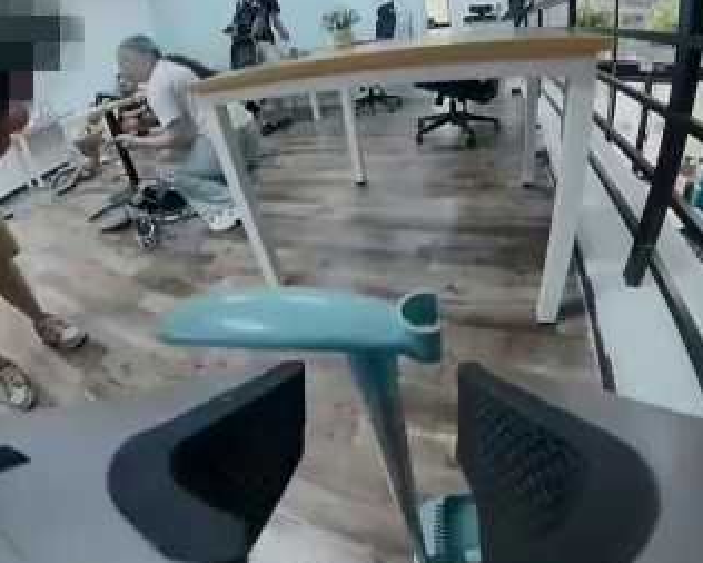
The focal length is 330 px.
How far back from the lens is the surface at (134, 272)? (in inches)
Looks like 60.7 in.

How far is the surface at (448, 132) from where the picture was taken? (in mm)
Estimated at 2362 mm.

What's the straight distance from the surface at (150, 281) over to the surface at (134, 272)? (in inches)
Just about 6.9 in.

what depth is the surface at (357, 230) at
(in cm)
150.4 cm from the camera.

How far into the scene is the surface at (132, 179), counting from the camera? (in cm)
It's roughly 241.9 cm from the lens.

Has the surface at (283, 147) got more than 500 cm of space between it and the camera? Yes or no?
no

